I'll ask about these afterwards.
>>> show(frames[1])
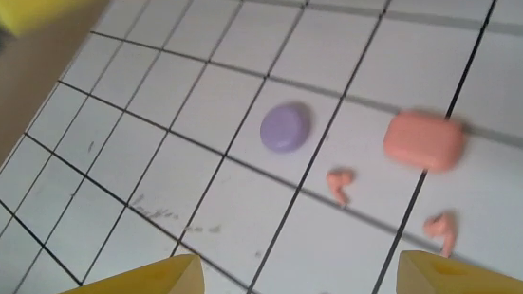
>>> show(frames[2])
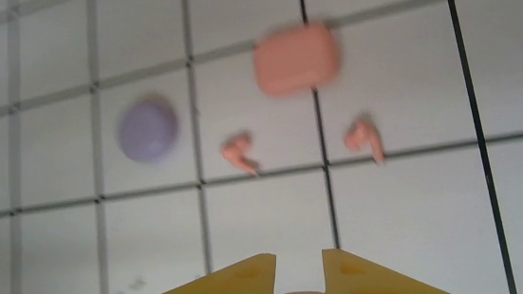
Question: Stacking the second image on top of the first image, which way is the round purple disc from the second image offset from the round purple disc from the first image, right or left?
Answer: Left.

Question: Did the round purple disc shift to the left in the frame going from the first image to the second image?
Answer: Yes.

